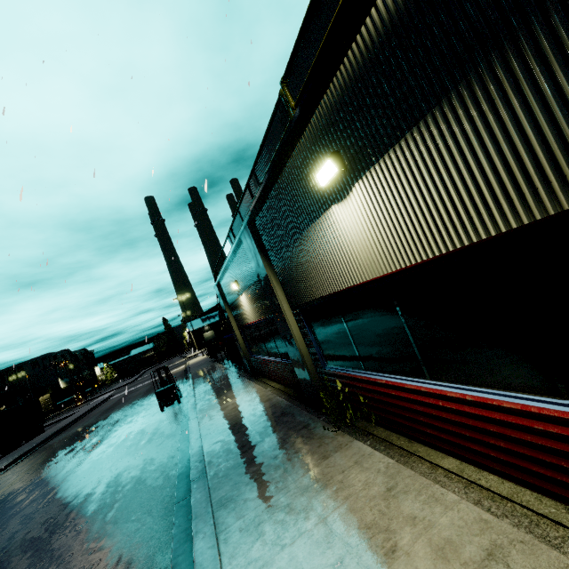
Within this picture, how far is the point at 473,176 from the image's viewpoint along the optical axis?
94.4 inches

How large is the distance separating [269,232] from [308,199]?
2.08 m

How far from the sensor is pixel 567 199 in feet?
6.33

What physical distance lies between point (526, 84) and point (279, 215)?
4348 mm

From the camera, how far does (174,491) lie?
6.29 meters

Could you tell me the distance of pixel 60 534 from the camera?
6441 mm

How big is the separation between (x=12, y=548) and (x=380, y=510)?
9082 millimetres

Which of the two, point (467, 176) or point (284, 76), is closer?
point (467, 176)

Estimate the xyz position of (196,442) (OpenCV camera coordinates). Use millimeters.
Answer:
(-2452, 4375, 7887)

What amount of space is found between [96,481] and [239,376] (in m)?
6.82

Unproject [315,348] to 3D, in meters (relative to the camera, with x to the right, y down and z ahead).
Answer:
(0.71, 1.50, 6.62)

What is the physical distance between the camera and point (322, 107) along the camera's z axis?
3715 mm

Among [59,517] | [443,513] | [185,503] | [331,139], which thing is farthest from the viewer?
[59,517]

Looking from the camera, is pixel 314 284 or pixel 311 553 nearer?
pixel 311 553

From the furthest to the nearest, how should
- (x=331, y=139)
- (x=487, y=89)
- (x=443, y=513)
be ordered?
(x=331, y=139), (x=443, y=513), (x=487, y=89)

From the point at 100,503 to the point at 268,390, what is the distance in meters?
5.57

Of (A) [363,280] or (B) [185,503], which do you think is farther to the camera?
(B) [185,503]

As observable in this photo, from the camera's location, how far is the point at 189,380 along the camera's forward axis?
21922 mm

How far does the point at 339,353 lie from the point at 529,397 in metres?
3.46

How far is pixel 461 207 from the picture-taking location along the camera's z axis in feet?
8.43

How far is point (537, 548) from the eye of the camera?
7.60 ft

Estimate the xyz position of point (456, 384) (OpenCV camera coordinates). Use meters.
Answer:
(2.07, 1.21, 3.43)

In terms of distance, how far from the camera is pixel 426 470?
12.4ft
